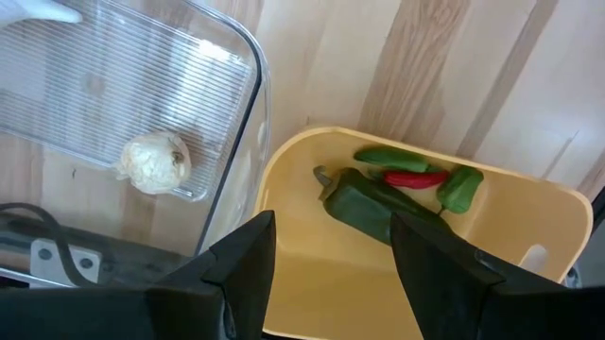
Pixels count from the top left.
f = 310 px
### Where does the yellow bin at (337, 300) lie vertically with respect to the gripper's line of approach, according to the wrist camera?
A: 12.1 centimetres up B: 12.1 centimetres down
B: 12.1 centimetres down

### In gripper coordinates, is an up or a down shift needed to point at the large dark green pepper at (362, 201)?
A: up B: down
B: down

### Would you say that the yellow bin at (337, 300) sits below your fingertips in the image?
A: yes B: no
A: yes

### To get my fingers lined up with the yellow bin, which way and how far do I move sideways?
1.4 centimetres to the right

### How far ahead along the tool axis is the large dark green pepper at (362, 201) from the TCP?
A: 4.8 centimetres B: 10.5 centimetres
B: 10.5 centimetres

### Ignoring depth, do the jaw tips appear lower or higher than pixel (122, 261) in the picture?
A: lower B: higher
B: higher

